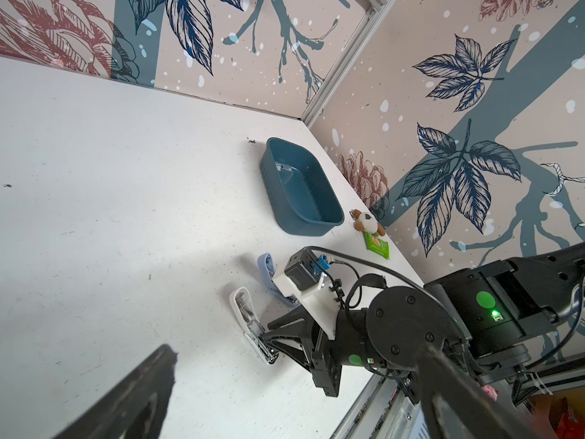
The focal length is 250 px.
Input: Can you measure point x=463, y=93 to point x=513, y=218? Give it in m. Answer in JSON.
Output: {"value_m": 0.323}
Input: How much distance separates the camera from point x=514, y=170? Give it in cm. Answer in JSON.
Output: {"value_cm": 59.4}
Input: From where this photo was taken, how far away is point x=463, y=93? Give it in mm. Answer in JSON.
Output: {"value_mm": 634}
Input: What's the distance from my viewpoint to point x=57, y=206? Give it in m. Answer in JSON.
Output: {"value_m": 0.317}
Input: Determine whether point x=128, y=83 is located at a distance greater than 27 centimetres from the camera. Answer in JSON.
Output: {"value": true}
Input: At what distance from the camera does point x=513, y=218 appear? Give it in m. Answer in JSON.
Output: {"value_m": 0.611}
